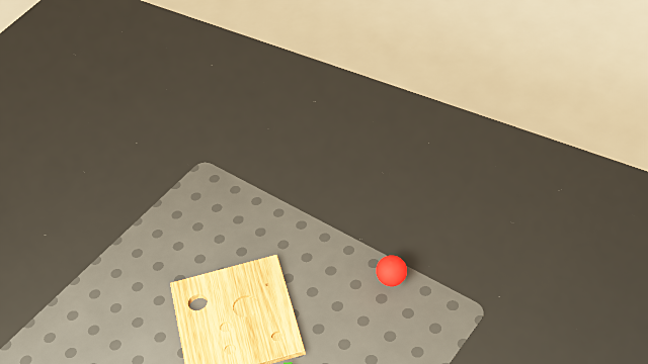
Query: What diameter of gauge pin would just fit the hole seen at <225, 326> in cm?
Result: 1.5 cm
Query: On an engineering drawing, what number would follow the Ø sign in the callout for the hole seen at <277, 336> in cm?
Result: 1.4 cm
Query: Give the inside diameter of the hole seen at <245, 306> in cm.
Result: 3.4 cm
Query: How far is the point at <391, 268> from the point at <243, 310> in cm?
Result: 19.7 cm
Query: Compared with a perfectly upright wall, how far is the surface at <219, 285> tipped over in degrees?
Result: 90°
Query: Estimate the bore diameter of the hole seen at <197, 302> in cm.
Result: 2.6 cm
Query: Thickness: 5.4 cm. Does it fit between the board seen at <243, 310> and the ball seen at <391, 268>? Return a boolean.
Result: true
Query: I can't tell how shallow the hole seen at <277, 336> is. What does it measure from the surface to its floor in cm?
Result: 0.5 cm
